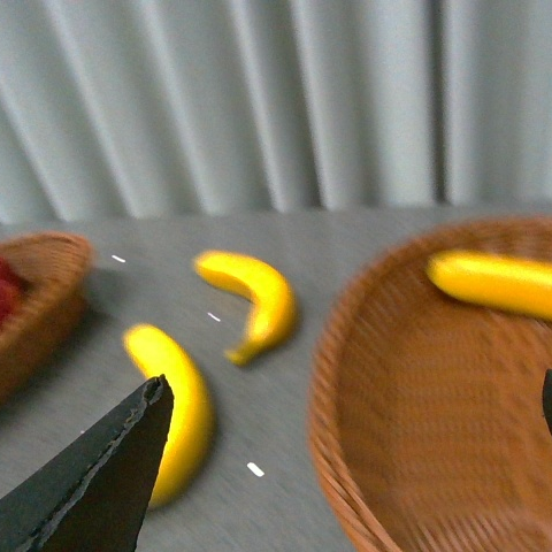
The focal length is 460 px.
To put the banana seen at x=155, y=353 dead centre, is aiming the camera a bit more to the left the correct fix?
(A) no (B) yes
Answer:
B
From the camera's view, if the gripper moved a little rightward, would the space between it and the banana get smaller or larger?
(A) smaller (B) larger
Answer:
B
